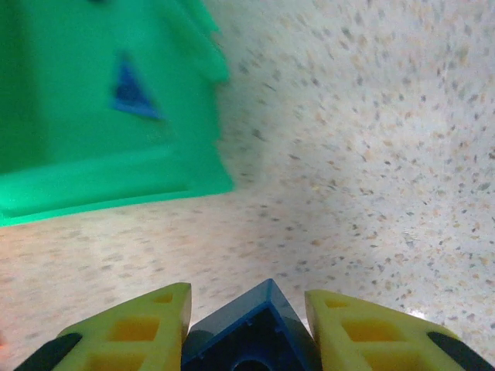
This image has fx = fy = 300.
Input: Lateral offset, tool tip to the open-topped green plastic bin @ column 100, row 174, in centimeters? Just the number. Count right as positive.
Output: -5.8
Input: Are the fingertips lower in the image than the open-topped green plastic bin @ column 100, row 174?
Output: yes
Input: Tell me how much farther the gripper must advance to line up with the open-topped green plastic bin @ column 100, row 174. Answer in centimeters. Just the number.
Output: 3.7
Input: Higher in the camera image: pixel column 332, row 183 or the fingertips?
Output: pixel column 332, row 183
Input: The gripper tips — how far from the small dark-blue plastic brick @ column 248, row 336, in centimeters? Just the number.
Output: 1.6
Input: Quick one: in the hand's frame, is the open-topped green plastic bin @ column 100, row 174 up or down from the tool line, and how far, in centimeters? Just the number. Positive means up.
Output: 2.6
